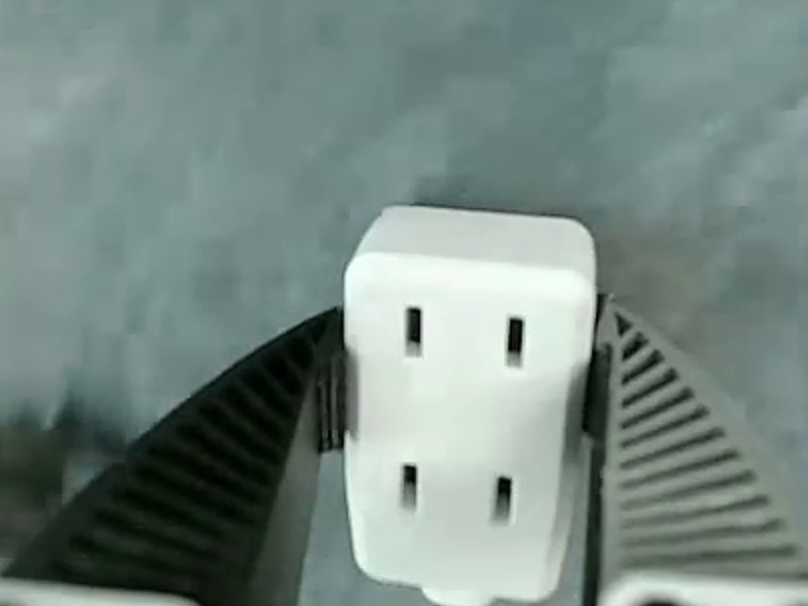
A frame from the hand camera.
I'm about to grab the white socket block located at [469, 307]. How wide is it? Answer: about 2.9cm
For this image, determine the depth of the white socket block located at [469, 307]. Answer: about 10.8cm
